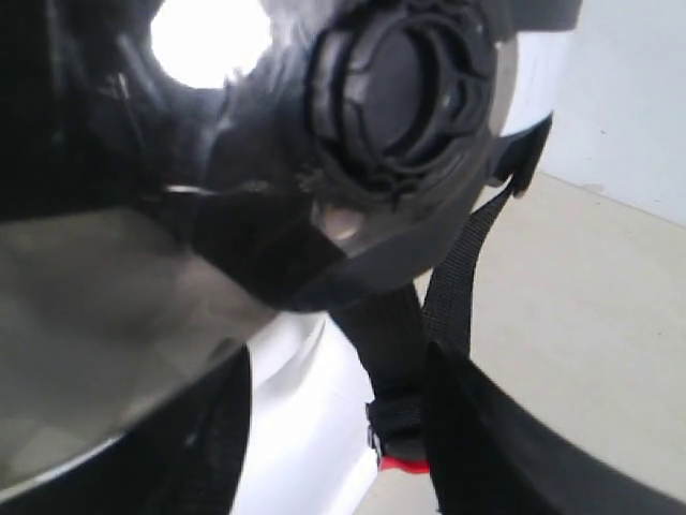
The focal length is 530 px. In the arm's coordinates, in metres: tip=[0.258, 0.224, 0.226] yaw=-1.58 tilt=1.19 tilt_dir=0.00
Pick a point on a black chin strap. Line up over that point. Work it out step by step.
Black chin strap: pixel (391, 344)
Spot straight below the gripper: (339, 375)
Offset right in the image: about 0.015 m
Offset up in the image: about 0.019 m
Image right, in the arm's axes = (cos(yaw), sin(yaw)) = (cos(-1.58), sin(-1.58)) = (-0.009, -1.000)
Image up, in the arm's axes = (-sin(yaw), cos(yaw)) = (1.000, -0.009)
Move = offset right * image right + offset up * image up = 0.015 * (-0.009, -1.000) + 0.019 * (1.000, -0.009) = (0.019, -0.015) m
Goal = tip + move = (0.258, 0.224) + (0.019, -0.015) = (0.277, 0.209) m
Length of the move = sqrt(0.019^2 + (-0.015)^2) = 0.024 m
Lined up before the move (within 0.02 m)? 0.024 >= 0.02, so no
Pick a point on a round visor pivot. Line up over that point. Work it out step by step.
Round visor pivot: pixel (403, 92)
Spot straight below the gripper: (339, 375)
Offset right in the image: about 0.009 m
Offset up in the image: about 0.004 m
Image right, in the arm's axes = (cos(yaw), sin(yaw)) = (cos(-1.58), sin(-1.58)) = (-0.009, -1.000)
Image up, in the arm's axes = (-sin(yaw), cos(yaw)) = (1.000, -0.009)
Move = offset right * image right + offset up * image up = 0.009 * (-0.009, -1.000) + 0.004 * (1.000, -0.009) = (0.004, -0.009) m
Goal = tip + move = (0.258, 0.224) + (0.004, -0.009) = (0.262, 0.215) m
Length of the move = sqrt(0.004^2 + (-0.009)^2) = 0.010 m
Lined up before the move (within 0.02 m)? 0.010 < 0.02, so yes
